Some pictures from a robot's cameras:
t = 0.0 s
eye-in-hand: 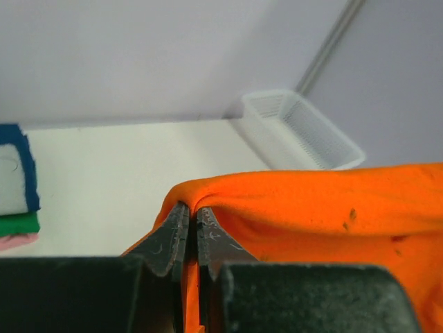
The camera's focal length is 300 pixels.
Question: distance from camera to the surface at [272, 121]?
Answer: Approx. 1101mm

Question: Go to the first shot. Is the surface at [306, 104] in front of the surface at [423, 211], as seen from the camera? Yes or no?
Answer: No

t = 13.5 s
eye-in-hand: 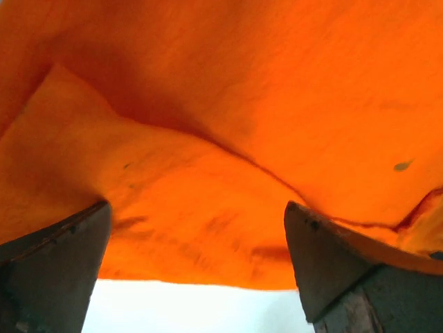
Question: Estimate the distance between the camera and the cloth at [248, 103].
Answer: Approx. 150mm

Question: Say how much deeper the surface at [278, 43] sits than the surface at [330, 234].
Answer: Approx. 34mm

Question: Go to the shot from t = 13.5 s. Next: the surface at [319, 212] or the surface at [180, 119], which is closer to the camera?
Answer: The surface at [180, 119]

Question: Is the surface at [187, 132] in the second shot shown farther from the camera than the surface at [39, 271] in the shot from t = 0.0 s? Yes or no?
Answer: Yes

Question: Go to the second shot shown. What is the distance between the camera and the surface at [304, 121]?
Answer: Approx. 175mm

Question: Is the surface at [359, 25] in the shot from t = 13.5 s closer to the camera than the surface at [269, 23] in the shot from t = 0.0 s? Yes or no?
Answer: Yes

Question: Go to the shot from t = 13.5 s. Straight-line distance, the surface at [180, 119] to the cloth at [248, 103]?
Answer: Approx. 35mm

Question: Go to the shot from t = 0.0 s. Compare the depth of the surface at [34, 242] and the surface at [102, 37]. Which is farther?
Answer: The surface at [102, 37]

